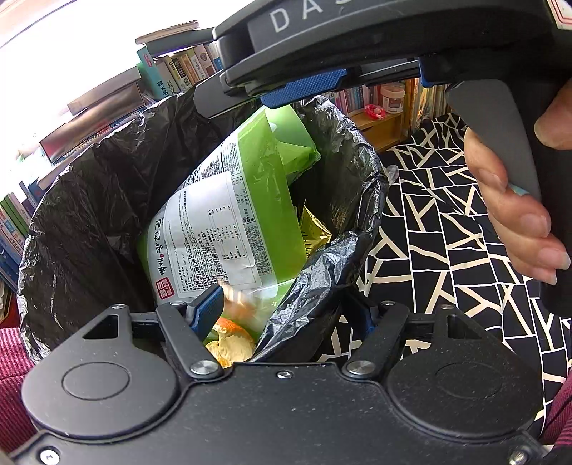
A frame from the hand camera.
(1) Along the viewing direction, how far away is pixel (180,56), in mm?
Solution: 311 millimeters
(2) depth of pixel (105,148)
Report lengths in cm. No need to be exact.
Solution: 22 centimeters
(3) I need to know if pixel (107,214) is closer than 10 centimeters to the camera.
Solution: no
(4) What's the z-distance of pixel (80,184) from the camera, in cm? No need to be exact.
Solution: 21 centimeters
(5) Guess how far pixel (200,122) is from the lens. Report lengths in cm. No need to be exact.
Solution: 27 centimeters
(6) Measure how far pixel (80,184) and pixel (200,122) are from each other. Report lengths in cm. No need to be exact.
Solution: 15 centimeters
